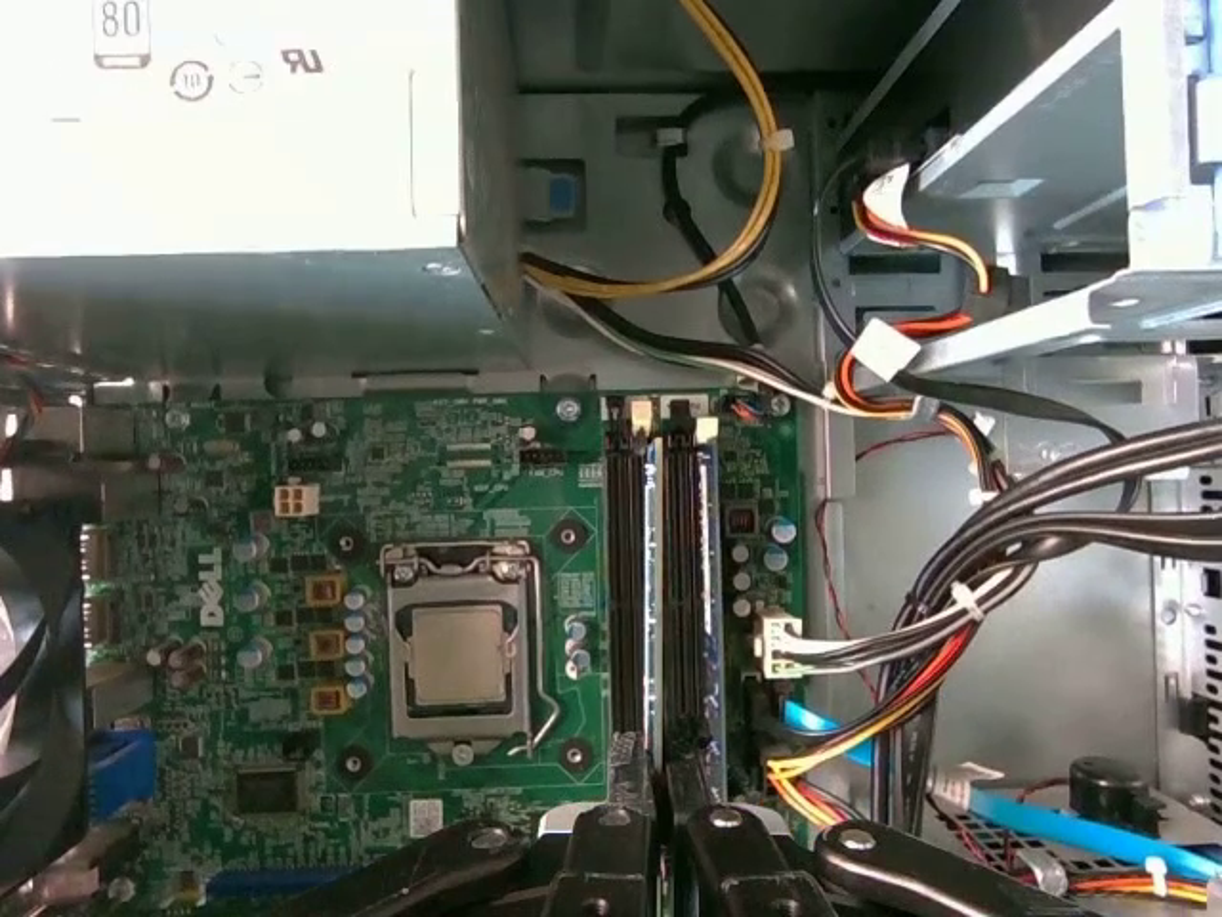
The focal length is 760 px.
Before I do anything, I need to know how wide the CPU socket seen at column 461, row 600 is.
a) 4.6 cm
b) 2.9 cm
a
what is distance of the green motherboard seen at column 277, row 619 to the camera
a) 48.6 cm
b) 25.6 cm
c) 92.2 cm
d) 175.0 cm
b
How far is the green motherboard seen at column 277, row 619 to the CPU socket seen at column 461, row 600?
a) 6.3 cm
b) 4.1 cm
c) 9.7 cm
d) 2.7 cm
a
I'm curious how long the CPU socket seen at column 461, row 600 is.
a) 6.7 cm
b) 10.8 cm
a
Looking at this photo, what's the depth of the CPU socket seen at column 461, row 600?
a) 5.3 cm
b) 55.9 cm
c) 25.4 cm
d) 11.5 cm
c
